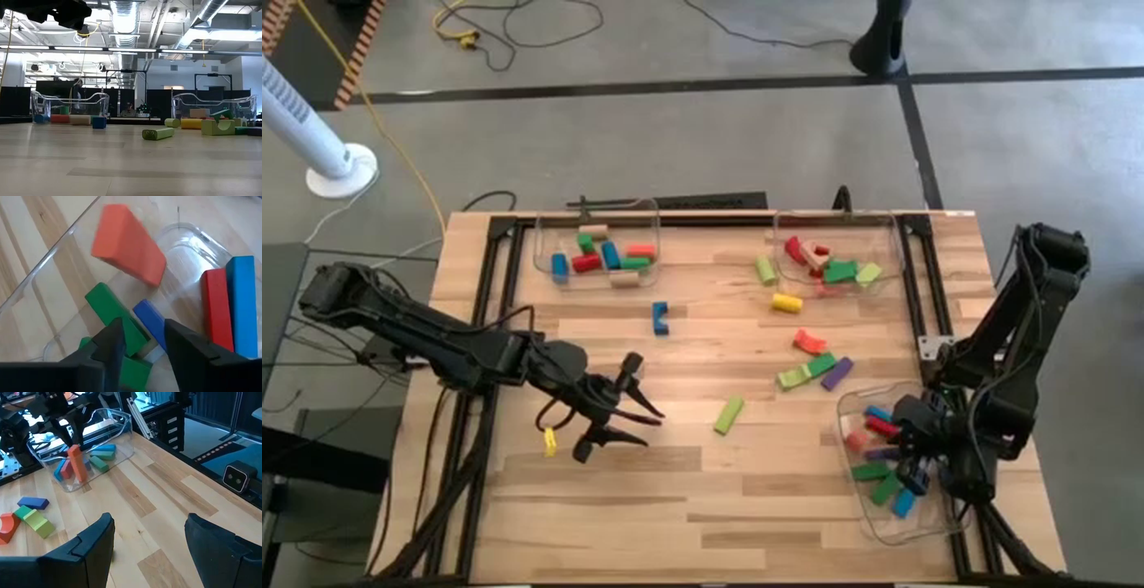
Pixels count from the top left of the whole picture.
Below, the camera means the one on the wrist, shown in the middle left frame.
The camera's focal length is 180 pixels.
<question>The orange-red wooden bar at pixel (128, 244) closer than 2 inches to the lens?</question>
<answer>No.</answer>
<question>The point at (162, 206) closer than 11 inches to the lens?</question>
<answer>Yes.</answer>
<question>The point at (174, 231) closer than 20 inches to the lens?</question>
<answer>Yes.</answer>
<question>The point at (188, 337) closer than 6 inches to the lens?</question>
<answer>Yes.</answer>
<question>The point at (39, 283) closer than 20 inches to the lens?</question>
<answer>Yes.</answer>
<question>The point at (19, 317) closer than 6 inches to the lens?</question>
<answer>No.</answer>
